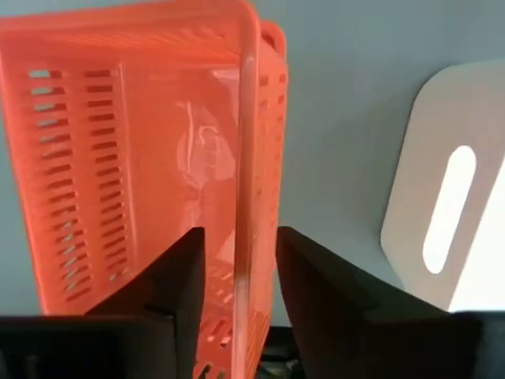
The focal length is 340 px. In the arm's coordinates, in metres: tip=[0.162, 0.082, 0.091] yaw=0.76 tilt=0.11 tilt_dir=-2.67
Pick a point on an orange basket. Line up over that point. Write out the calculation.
Orange basket: at (125, 158)
Going straight down, the gripper lands at: (250, 245)
Error right in the image ≈ -0.068 m
Error up in the image ≈ 0.008 m
Image right, in the arm's axes = (cos(yaw), sin(yaw)) = (cos(0.76), sin(0.76)) = (0.725, 0.689)
Image up, in the arm's axes = (-sin(yaw), cos(yaw)) = (-0.689, 0.725)
Move = error right × image right + error up × image up = -0.068 × (0.725, 0.689) + 0.008 × (-0.689, 0.725) = (-0.055, -0.041) m
New position = tip + move = (0.162, 0.082) + (-0.055, -0.041) = (0.107, 0.041) m
Length of the move = √((-0.055)² + (-0.041)²) = 0.069 m
Lined up before moving (within 0.02 m)? 0.069 ≥ 0.02, so no
